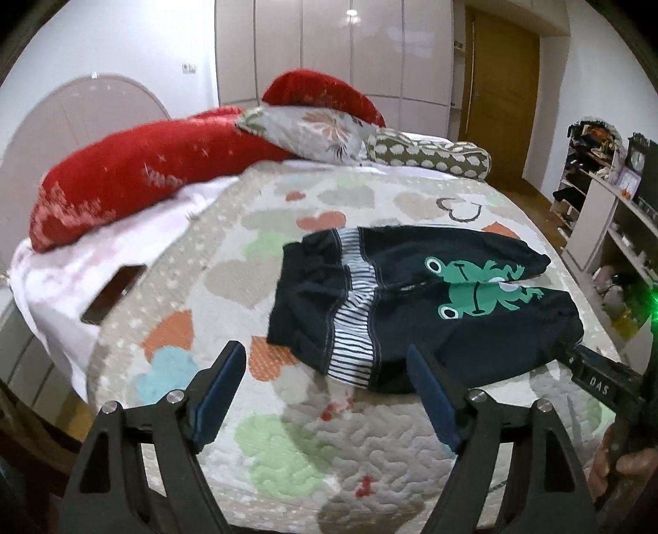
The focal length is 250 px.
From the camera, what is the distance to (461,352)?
9.33 inches

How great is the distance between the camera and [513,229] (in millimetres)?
432

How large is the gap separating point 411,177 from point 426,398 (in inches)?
27.67

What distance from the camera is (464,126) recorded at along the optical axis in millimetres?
2082

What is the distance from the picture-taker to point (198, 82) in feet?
5.00

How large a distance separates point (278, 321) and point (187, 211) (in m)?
0.47

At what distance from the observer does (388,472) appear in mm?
169

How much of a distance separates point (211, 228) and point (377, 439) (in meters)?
0.44

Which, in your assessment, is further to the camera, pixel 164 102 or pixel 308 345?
pixel 164 102

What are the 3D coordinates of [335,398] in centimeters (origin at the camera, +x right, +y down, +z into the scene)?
(0.8, 11.6, 21.9)

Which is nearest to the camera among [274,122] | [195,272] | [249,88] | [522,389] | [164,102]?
[522,389]

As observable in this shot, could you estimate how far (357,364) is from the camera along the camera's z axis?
22.0cm

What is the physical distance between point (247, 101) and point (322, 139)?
1878 mm

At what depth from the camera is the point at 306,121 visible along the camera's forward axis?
27.09 inches

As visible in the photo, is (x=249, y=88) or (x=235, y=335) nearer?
(x=235, y=335)

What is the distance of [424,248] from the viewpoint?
0.38 meters

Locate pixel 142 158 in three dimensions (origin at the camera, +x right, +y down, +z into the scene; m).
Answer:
(-0.502, -0.321, 0.498)

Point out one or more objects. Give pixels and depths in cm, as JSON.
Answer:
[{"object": "heart-patterned quilt", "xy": [287, 452], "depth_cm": 18.1}, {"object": "phone", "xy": [112, 294], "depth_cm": 31.5}, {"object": "spotted bolster", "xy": [427, 154], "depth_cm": 68.7}, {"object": "floral pillow", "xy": [312, 131], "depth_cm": 68.1}]
